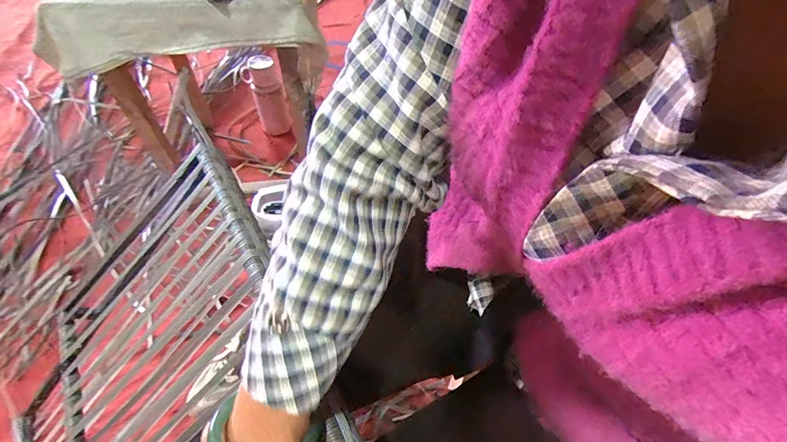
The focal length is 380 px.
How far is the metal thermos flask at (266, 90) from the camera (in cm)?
107.1
